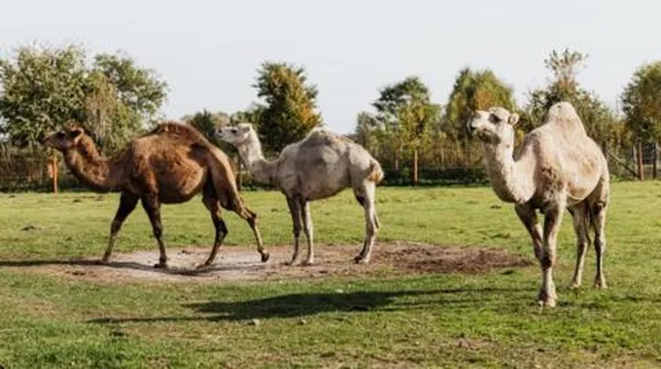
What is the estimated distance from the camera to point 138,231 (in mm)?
21719

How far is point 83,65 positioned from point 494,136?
52.6 meters

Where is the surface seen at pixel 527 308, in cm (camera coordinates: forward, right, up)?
(1095, 235, -148)

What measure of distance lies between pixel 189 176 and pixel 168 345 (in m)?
7.56

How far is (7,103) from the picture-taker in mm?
54125

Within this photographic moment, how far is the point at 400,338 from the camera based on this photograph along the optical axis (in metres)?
9.41

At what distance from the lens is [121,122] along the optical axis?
5803 centimetres

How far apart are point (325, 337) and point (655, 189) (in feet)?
104

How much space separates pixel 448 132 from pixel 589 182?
49794 millimetres

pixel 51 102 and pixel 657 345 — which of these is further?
pixel 51 102

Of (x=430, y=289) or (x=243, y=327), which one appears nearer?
(x=243, y=327)

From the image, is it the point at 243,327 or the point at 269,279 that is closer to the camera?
the point at 243,327

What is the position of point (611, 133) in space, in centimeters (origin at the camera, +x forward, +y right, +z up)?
(5266, 1614, 293)

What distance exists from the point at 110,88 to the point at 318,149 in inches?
1755

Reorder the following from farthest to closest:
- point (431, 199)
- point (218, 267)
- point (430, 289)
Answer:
1. point (431, 199)
2. point (218, 267)
3. point (430, 289)

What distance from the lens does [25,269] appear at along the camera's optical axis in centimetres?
1515

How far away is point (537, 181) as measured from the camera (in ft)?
36.8

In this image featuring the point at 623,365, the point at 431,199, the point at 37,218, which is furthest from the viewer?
the point at 431,199

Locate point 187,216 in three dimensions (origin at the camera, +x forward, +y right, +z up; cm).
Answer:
(2688, -420, -92)

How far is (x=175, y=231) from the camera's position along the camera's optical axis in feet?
71.6

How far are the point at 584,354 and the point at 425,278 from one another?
5446 mm

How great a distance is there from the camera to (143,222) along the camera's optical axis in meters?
24.3

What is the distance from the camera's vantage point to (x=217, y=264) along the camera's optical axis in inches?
645
